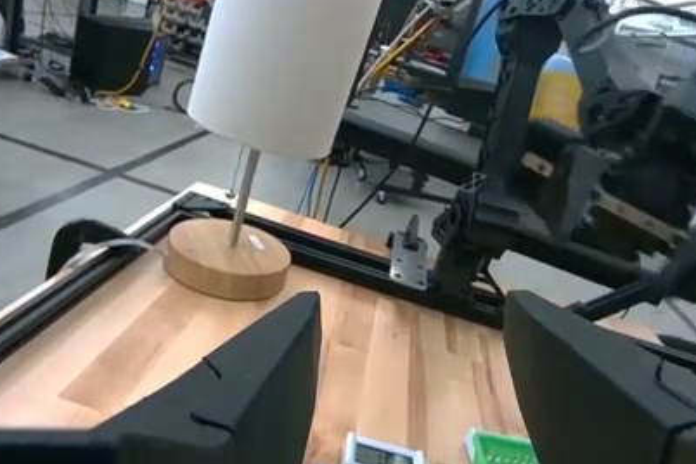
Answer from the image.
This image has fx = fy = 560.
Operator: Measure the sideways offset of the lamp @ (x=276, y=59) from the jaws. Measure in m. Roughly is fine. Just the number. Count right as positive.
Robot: -0.09
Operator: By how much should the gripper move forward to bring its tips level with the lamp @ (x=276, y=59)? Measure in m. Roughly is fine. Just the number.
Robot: 0.43
